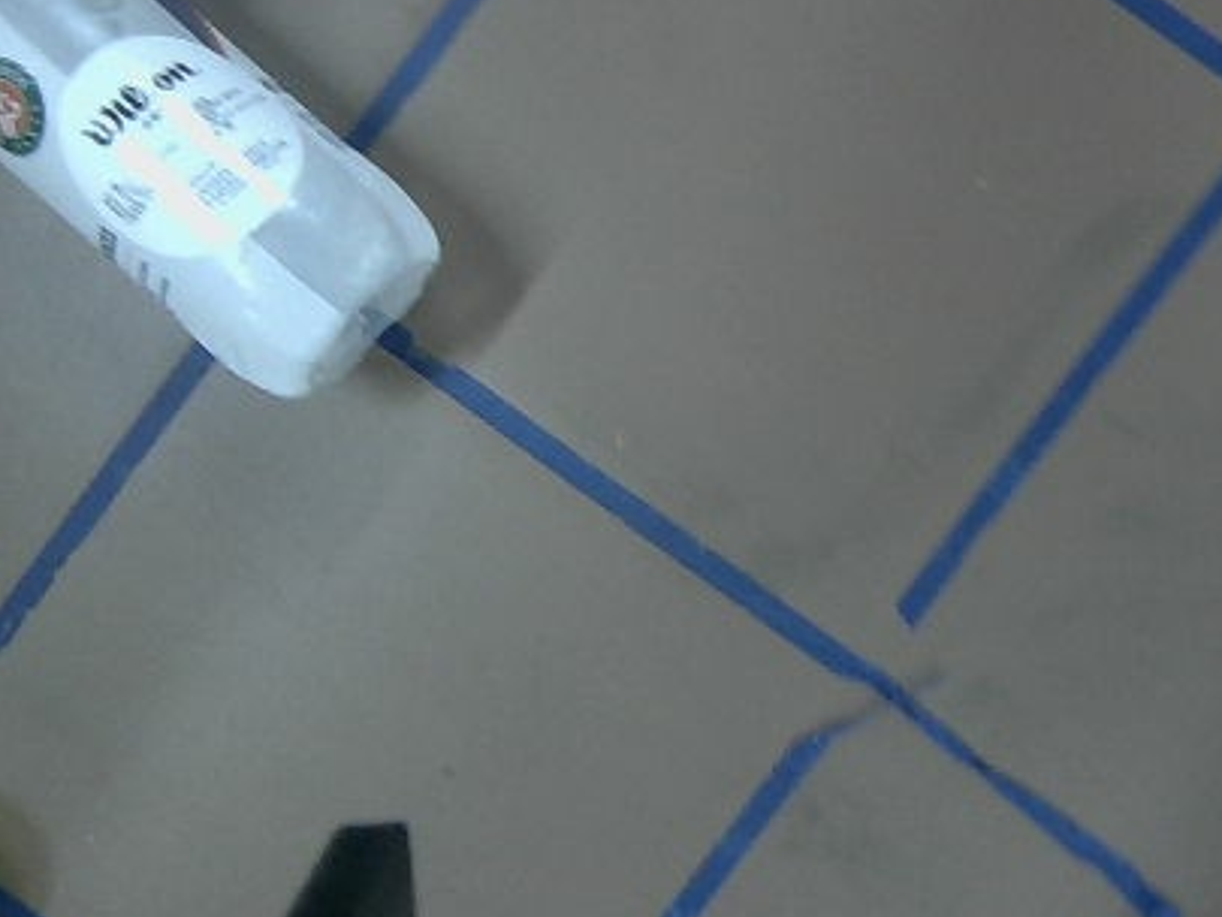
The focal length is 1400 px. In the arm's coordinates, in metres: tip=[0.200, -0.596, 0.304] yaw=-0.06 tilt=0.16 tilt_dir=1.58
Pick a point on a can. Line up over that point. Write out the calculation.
Can: pixel (104, 128)
Where the gripper would land: (785, 567)
Gap right in the image ≈ -0.191 m
Gap up in the image ≈ 0.135 m
Image right, in the arm's axes = (cos(yaw), sin(yaw)) = (cos(-0.06), sin(-0.06)) = (0.998, -0.060)
Image up, in the arm's axes = (-sin(yaw), cos(yaw)) = (0.060, 0.998)
Move = gap right × image right + gap up × image up = -0.191 × (0.998, -0.060) + 0.135 × (0.060, 0.998) = (-0.183, 0.146) m
Goal = tip + move = (0.200, -0.596) + (-0.183, 0.146) = (0.017, -0.450) m
Distance to move = √((-0.183)² + 0.146²) = 0.234 m
Lined up before moving (within 0.02 m)? 0.234 ≥ 0.02, so no
